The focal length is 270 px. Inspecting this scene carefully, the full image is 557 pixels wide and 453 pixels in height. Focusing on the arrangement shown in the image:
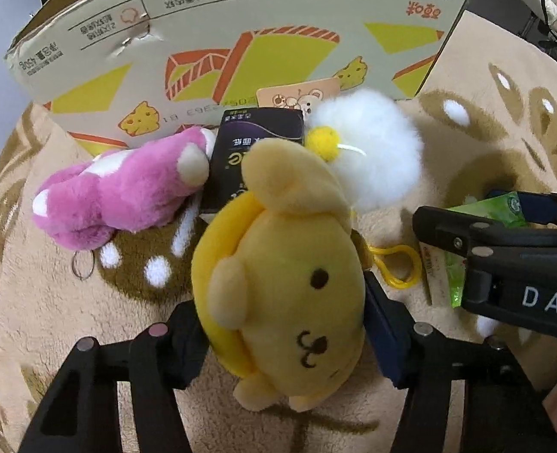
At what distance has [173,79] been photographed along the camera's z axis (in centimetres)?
11.1

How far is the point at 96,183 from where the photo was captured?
0.332ft

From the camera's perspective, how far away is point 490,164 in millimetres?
151

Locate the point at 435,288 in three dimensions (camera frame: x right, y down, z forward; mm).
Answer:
(84, 35, 123)

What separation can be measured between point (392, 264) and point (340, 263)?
0.069m

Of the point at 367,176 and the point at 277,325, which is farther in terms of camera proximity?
the point at 367,176

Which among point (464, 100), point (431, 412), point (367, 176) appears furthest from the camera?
point (464, 100)

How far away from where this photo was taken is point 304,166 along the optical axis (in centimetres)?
7.7

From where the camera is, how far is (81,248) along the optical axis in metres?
0.125

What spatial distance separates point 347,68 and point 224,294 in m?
0.134

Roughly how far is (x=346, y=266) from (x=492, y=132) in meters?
0.198

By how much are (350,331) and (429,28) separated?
16.0 centimetres

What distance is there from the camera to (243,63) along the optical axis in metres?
0.113

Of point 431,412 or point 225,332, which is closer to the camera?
point 431,412

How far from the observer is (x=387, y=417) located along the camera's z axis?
0.111m

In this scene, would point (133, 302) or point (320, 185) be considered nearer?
point (320, 185)

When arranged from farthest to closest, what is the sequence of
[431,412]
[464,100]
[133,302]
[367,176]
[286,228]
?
[464,100], [133,302], [367,176], [286,228], [431,412]

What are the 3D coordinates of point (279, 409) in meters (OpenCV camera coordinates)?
(-0.001, 0.098, 0.117)

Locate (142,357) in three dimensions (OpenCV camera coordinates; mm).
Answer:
(-40, 39, 64)

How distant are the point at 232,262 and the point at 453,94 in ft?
0.736

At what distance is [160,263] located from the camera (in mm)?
142

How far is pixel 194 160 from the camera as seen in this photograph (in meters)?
0.101
